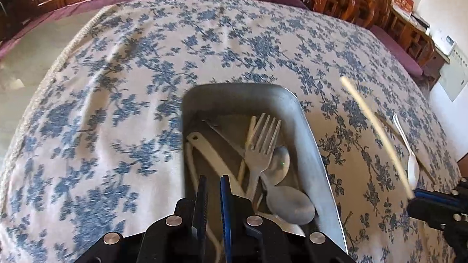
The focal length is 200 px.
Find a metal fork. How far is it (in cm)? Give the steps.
Position in the image: (257, 154)
Opposite edges: (244, 152), (269, 162)
Apparent span = √((269 − 244)² + (162 − 152)²) = 27 px
Real span ≈ 2.8 cm
Depth = focal length × real span ÷ apparent span = 200 × 2.8 ÷ 27 = 20.7 cm
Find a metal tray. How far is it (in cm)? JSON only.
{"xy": [228, 102], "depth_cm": 22.9}
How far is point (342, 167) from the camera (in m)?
0.219
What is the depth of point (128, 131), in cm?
23.1
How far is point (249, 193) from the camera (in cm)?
18.2
